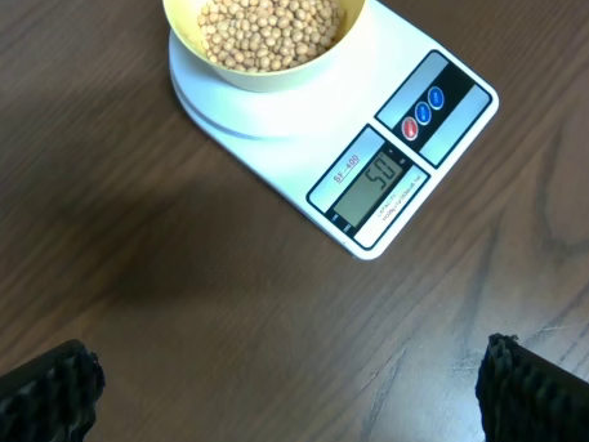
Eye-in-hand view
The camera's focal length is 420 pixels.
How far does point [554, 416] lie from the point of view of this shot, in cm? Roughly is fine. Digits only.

8

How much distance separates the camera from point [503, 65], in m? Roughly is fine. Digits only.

0.31

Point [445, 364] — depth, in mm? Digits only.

270

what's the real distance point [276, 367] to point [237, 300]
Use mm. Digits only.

51

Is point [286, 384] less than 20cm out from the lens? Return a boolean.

false

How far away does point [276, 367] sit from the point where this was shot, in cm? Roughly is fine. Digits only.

27

